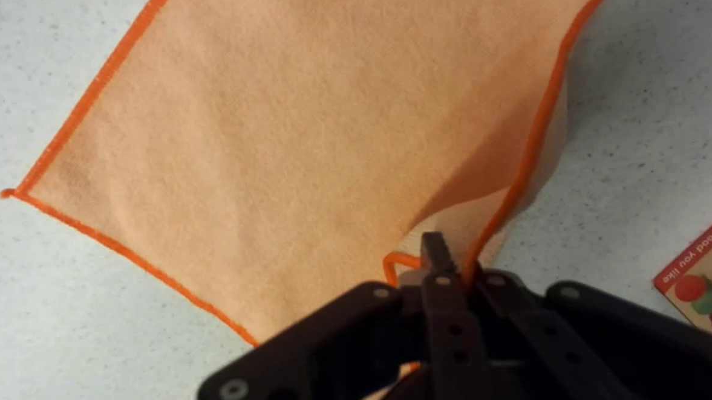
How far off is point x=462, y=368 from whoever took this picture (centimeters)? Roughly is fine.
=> The depth is 8 centimeters.
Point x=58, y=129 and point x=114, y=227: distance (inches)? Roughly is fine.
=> I get 2 inches.
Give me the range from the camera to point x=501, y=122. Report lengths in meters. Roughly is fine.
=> It's roughly 0.22 meters from the lens.
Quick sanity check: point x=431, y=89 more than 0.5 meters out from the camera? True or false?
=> false
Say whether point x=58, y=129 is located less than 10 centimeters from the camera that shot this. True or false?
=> false
